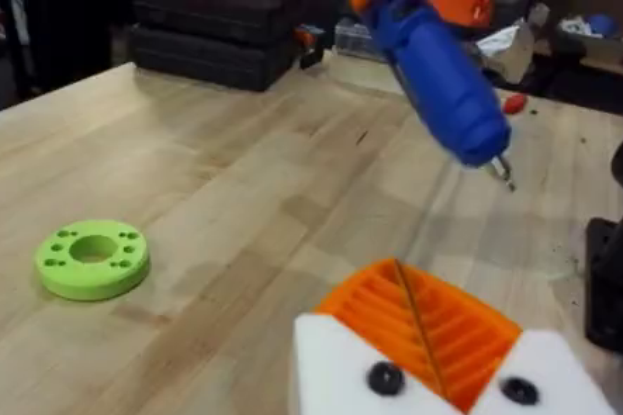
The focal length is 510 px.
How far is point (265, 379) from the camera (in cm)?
35.7
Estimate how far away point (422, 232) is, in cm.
51.6
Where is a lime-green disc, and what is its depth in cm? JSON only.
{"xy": [93, 258], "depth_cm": 44.1}
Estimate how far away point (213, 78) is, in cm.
79.2
